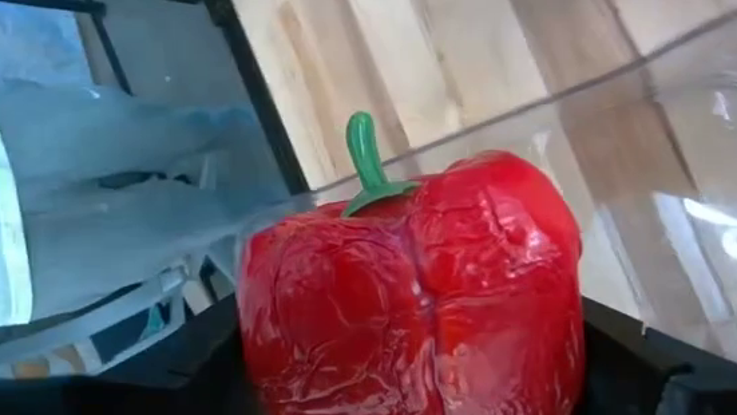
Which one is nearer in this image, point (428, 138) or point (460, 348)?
point (460, 348)

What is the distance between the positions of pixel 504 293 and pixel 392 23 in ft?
0.793

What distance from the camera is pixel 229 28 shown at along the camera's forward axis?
341 millimetres

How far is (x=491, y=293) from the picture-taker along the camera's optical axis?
0.069m

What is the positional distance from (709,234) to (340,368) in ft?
0.727

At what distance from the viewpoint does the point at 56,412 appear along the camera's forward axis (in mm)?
35

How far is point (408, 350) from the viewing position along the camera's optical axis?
68mm

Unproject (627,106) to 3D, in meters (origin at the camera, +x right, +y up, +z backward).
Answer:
(0.130, 0.050, -0.217)

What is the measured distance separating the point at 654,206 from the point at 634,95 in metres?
0.057

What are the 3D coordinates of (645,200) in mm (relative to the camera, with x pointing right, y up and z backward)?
(142, 4, -222)

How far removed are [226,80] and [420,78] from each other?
7.53 inches

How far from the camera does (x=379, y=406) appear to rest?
0.069 m

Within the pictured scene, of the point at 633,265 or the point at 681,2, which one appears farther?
the point at 633,265

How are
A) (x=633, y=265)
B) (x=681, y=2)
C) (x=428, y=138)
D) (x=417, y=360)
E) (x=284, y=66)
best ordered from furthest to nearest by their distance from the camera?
1. (x=284, y=66)
2. (x=428, y=138)
3. (x=633, y=265)
4. (x=681, y=2)
5. (x=417, y=360)

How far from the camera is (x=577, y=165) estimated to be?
0.235 meters

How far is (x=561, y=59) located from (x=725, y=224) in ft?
0.369

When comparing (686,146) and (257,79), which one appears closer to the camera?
(686,146)

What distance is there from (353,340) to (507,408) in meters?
0.027

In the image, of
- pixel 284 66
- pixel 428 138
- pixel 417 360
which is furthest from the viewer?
pixel 284 66

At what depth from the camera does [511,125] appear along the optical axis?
9.82 inches

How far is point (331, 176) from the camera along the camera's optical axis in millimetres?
327

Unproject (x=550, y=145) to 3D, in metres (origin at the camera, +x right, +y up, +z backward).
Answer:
(0.101, 0.034, -0.241)

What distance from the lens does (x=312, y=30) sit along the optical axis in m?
0.307
